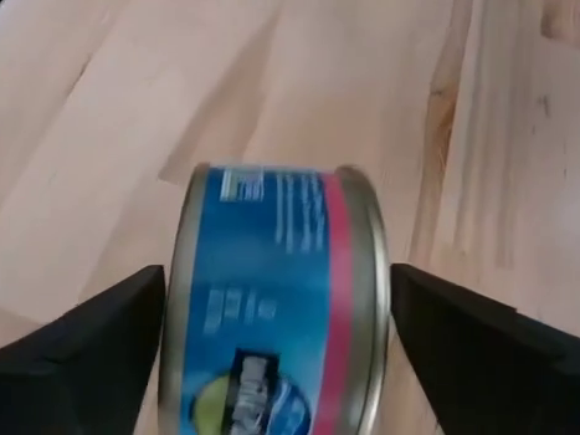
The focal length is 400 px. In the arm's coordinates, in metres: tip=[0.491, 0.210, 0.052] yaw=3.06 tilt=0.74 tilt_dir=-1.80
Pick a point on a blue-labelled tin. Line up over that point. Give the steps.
Blue-labelled tin: at (277, 292)
Where the gripper would land: (284, 280)
Gap right in the picture: about -0.006 m
Gap up in the picture: about -0.008 m
Picture right, in the arm's axes = (cos(yaw), sin(yaw)) = (cos(3.06), sin(3.06)) = (-0.997, 0.082)
Picture up, in the arm's axes = (-sin(yaw), cos(yaw)) = (-0.082, -0.997)
Move = gap right * picture right + gap up * picture up = -0.006 * (-0.997, 0.082) + (-0.008) * (-0.082, -0.997) = (0.007, 0.007) m
Target = tip + move = (0.491, 0.210) + (0.007, 0.007) = (0.498, 0.217) m
Distance to move = sqrt(0.007^2 + 0.007^2) = 0.010 m
Lined up before moving (within 0.02 m)? 0.010 < 0.02, so yes
